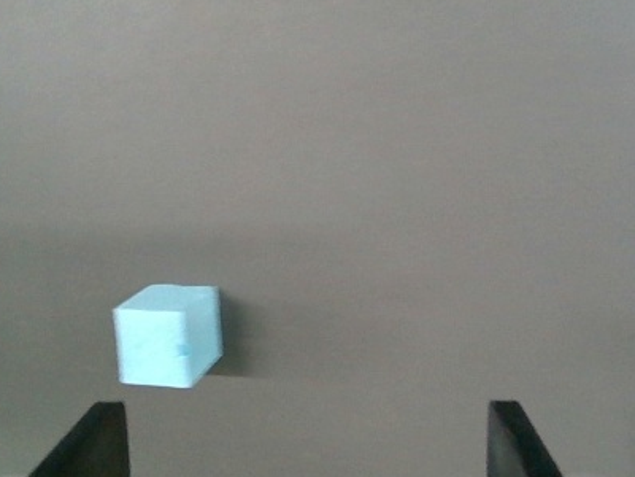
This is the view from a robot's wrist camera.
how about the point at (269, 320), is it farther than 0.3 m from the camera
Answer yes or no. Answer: Yes
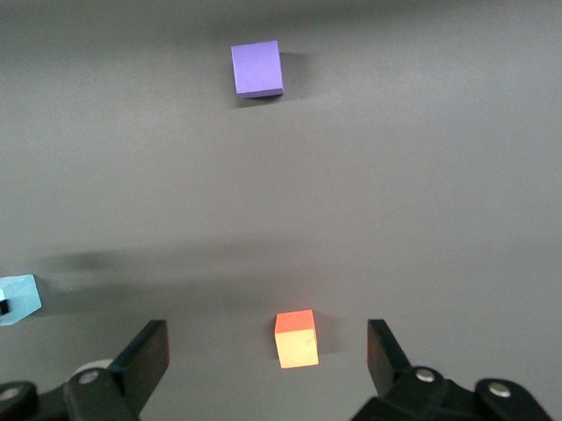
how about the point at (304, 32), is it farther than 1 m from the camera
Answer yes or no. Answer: No
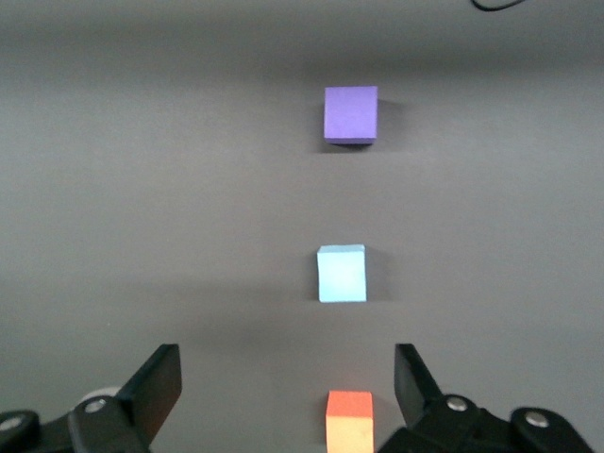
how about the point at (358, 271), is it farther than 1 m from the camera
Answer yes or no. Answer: No
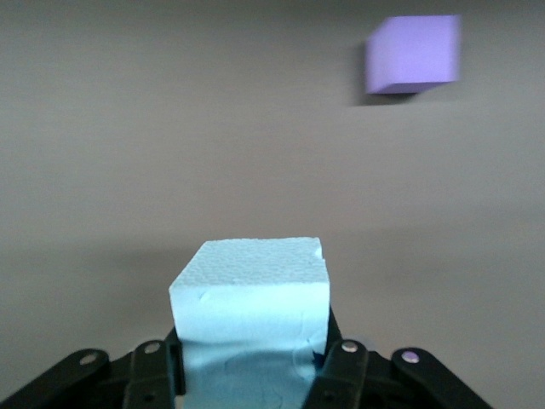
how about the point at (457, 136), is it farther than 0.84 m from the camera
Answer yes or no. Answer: No
